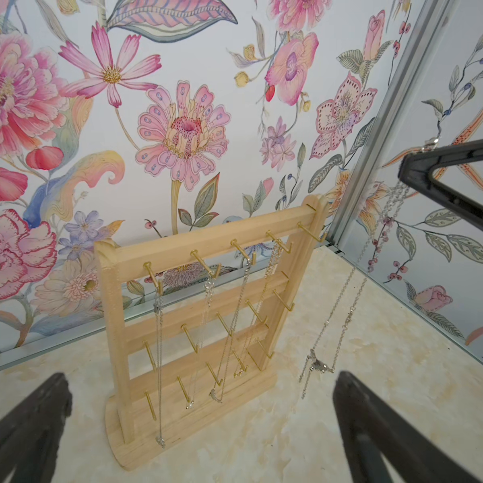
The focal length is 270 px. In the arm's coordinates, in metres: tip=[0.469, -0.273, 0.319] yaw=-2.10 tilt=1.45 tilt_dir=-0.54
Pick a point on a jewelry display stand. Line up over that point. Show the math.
Jewelry display stand: pixel (175, 250)
Where the gripper would land: below the picture
Error right in the picture ~ -0.018 m
Error up in the picture ~ 0.120 m
Picture right, in the arm's axes = (cos(yaw), sin(yaw)) = (cos(-2.10), sin(-2.10)) = (-0.505, -0.863)
Picture up, in the arm's axes = (-sin(yaw), cos(yaw)) = (0.863, -0.505)
Move = error right * picture right + error up * picture up = -0.018 * (-0.505, -0.863) + 0.120 * (0.863, -0.505) = (0.113, -0.045) m
Target = tip + move = (0.469, -0.273) + (0.113, -0.045) = (0.582, -0.318) m
Length of the move = sqrt(0.113**2 + (-0.045)**2) = 0.122 m
Lined up to begin with (within 0.02 m)? 0.122 >= 0.02, so no
